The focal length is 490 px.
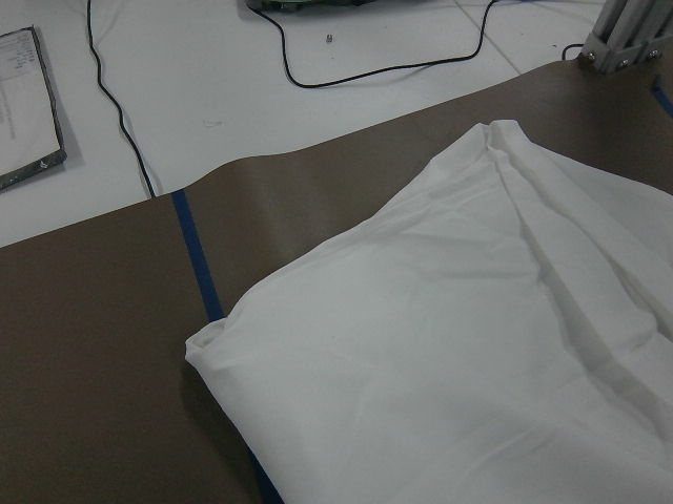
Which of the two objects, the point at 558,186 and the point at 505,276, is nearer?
the point at 505,276

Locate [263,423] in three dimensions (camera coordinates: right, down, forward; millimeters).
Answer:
(-40, 92, 266)

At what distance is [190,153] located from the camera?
1.755 ft

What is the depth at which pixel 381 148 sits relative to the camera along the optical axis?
1.288ft

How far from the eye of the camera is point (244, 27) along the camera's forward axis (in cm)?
64.1

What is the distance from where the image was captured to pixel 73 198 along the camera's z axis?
50.6 centimetres

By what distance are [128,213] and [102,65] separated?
0.35 meters

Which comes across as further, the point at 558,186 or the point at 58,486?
the point at 558,186

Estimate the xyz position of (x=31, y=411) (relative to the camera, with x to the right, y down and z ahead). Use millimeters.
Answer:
(-186, 95, 295)

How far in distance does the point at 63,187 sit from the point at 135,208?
20.3cm

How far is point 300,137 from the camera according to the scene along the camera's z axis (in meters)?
0.54

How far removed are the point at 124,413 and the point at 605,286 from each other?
316 millimetres

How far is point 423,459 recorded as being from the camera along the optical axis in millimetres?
273

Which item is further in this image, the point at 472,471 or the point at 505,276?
the point at 505,276

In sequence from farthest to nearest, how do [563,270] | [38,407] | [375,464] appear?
[563,270] → [38,407] → [375,464]

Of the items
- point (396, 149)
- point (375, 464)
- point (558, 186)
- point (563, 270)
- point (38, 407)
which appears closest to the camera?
point (375, 464)

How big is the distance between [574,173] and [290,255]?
22.3 centimetres

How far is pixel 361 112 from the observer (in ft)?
1.84

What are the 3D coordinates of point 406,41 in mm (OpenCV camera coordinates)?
(88, -272, 622)

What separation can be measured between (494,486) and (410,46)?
0.52m

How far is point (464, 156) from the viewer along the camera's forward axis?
14.71 inches

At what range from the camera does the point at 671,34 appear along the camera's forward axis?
40.8 centimetres

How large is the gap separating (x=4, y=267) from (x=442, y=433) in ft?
1.04
